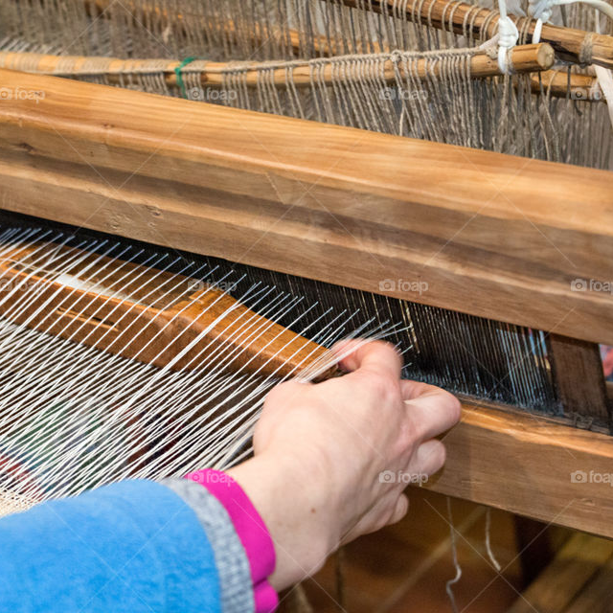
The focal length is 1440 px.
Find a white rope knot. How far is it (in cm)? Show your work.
Location: (506, 43)
Opposite edges: (505, 74), (507, 15)
Size in pixels = sqrt((507 - 505)**2 + (74 - 15)**2) = 59 px
Physical size ~ 5.0 cm
Distance from the camera = focal length * physical size / size in pixels = 1440 * 5.0 / 59 = 122.0 cm
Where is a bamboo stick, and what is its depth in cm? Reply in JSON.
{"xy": [239, 72], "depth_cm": 145.5}
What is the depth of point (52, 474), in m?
1.254
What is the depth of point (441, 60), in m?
1.293
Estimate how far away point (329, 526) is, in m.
1.100
